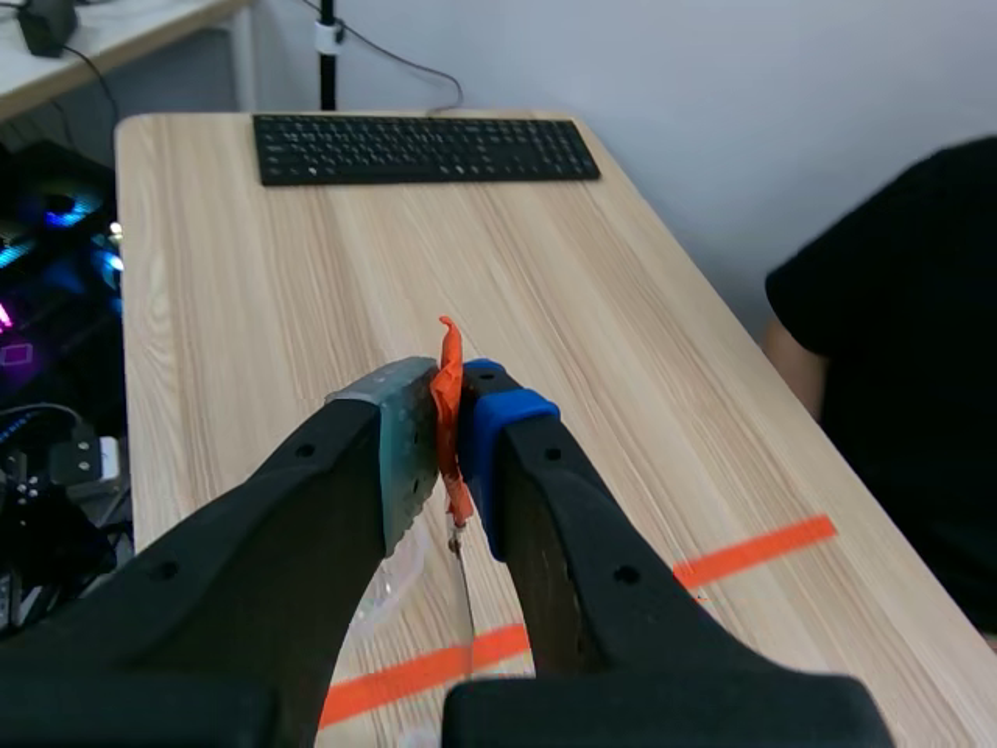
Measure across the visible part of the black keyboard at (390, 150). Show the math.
True span ≈ 40.2 cm
Edge pixels: (257, 150), (588, 150)
Apparent span = 588 - 257 = 331 px
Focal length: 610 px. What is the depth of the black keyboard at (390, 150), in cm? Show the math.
Depth = focal length × true span / apparent span = 610 × 40.2 / 331 = 74.1 cm
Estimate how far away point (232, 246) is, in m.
0.583
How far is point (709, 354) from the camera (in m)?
0.630
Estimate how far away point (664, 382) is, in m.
0.593
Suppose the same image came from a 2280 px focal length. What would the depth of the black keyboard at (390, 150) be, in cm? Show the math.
Depth = focal length × true span / apparent span = 2280 × 40.2 / 331 = 276.9 cm
